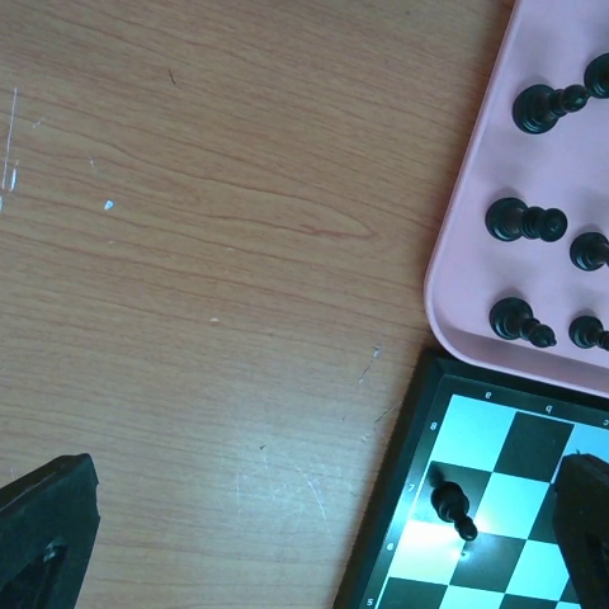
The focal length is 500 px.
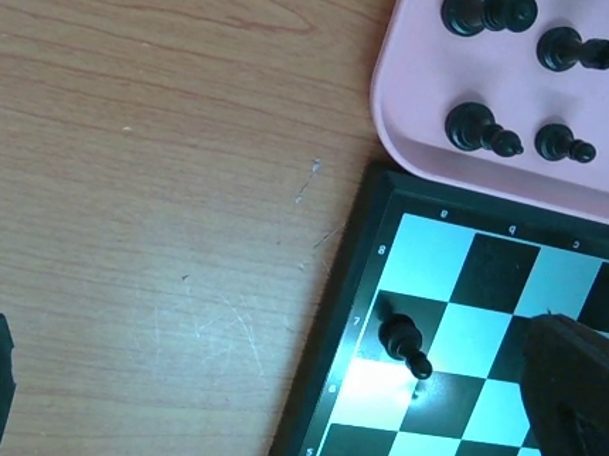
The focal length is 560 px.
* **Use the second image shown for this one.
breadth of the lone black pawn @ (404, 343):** 0.014 m.
